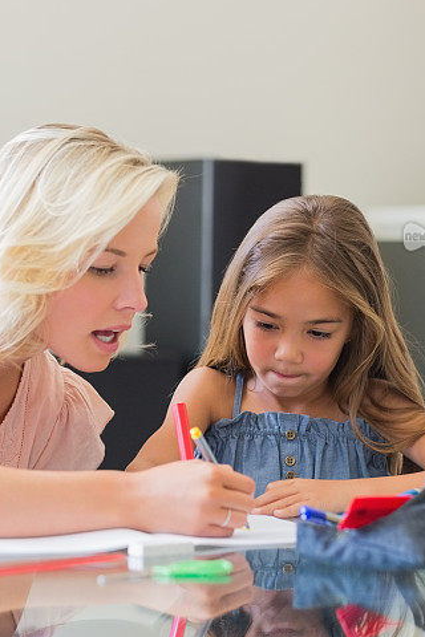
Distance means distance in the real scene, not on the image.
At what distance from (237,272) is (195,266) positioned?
0.92 m

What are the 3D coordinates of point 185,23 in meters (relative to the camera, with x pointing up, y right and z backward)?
(0.61, -0.06, -2.83)

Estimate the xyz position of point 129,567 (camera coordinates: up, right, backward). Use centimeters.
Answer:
(-15, -5, -84)

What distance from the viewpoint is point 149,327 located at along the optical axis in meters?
2.57

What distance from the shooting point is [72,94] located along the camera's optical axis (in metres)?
2.69

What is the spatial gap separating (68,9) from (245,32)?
1.38 ft

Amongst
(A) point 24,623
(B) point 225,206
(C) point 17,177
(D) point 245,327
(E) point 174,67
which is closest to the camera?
(A) point 24,623

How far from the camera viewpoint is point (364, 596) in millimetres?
758

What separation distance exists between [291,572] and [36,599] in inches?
6.5

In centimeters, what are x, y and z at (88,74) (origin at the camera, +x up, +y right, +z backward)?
(48, -24, -271)

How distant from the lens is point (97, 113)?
2.73 metres

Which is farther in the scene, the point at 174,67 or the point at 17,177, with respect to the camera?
the point at 174,67

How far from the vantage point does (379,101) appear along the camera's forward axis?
3131mm

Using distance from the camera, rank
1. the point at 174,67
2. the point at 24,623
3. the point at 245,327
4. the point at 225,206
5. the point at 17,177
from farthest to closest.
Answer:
the point at 174,67, the point at 225,206, the point at 245,327, the point at 17,177, the point at 24,623

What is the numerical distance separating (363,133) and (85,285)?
2044mm

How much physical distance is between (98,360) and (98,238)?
0.39 ft

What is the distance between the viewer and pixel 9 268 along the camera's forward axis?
1135 millimetres

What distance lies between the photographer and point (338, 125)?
3072 mm

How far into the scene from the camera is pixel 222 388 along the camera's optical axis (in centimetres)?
156

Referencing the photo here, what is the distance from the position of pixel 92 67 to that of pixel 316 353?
1.42 meters

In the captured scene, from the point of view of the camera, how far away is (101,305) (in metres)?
1.16

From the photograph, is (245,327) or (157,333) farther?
(157,333)
